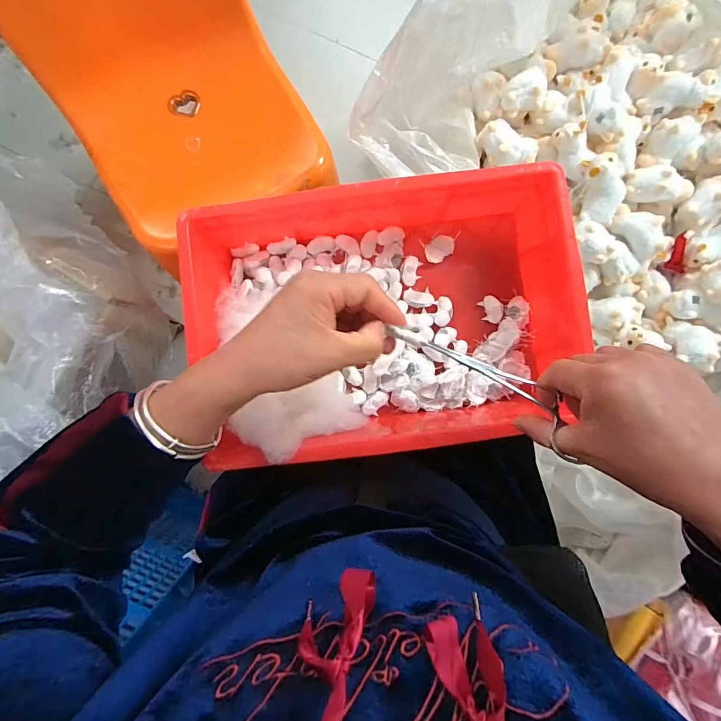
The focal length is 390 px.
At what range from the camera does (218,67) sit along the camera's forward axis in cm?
58.0

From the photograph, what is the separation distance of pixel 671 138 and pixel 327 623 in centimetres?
96.7

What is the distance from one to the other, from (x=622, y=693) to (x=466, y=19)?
75.4cm

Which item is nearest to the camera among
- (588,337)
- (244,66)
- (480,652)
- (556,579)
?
(480,652)

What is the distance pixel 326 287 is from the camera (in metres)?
0.265

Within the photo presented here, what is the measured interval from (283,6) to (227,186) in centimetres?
71.4

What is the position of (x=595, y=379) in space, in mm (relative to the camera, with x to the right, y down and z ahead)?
(147, 10, 245)

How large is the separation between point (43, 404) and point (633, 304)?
1.011 meters

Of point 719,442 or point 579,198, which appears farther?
point 579,198

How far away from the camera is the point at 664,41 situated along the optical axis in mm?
716

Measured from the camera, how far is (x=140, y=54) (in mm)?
542

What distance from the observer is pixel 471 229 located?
1.438 feet

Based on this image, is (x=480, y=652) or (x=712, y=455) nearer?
(x=712, y=455)

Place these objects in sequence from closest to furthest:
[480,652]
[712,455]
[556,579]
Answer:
1. [712,455]
2. [480,652]
3. [556,579]

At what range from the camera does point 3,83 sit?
2.715ft

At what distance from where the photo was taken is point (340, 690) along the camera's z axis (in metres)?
0.208

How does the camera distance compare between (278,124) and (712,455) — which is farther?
(278,124)

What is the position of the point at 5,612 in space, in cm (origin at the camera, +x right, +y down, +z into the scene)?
(-20.7, 14.4, 25.1)

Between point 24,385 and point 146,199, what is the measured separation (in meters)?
0.310

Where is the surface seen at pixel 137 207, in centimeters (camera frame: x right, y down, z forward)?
(-33.0, -23.1, 57.2)

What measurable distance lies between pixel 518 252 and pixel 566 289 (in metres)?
0.092

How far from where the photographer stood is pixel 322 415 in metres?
0.393

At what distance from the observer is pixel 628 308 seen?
77.3 centimetres
